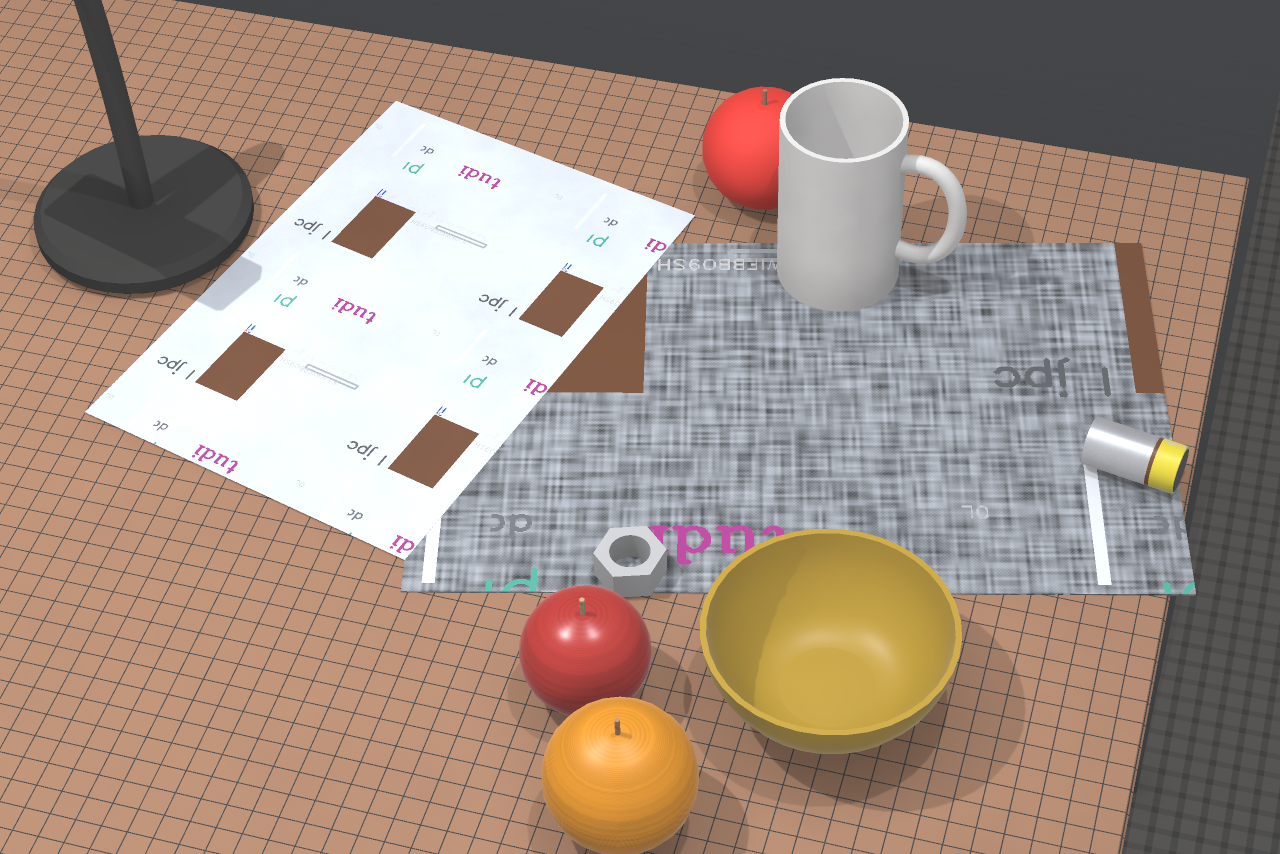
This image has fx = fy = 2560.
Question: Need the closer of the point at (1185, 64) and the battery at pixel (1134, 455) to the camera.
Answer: the battery at pixel (1134, 455)

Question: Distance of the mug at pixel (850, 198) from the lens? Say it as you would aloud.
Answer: one hundred thirty-six centimetres

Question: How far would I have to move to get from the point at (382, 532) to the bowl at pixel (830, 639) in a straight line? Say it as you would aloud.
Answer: twenty-four centimetres

